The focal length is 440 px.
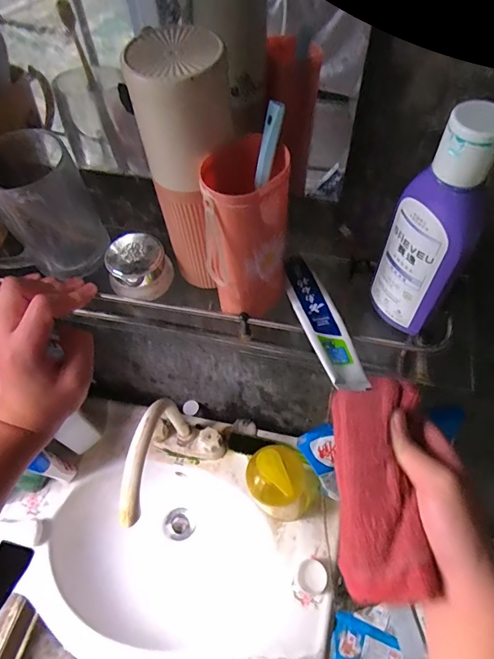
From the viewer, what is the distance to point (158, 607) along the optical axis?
854 mm

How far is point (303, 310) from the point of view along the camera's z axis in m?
0.37

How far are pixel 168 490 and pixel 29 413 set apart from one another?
54.0 cm

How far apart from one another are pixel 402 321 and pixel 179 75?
0.831ft

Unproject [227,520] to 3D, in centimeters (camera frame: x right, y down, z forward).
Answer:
(-3.4, 34.0, 77.6)

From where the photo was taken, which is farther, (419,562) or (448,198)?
(419,562)

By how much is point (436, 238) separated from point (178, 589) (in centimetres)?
83.7

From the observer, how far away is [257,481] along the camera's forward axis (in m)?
0.59

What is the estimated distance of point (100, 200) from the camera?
47.2 cm

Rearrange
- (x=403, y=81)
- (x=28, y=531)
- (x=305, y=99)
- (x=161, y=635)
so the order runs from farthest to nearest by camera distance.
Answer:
(x=161, y=635)
(x=28, y=531)
(x=305, y=99)
(x=403, y=81)

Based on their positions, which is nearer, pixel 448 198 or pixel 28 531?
pixel 448 198

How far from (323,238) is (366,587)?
30.4cm

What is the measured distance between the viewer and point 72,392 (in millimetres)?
383

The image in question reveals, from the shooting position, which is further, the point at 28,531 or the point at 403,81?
the point at 28,531

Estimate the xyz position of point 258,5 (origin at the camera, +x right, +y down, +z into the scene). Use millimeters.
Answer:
(9, -243, 327)

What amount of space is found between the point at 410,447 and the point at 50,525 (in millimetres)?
672

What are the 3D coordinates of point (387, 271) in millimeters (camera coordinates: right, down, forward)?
(114, -47, 354)

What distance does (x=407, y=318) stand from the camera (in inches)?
14.43

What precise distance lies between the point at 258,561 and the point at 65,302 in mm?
577

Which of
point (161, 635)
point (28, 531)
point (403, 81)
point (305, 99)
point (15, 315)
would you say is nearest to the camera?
point (403, 81)

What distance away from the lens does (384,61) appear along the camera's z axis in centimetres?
29.8

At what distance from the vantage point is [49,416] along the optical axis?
37.7 cm

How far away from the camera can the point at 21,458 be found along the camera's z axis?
377 mm
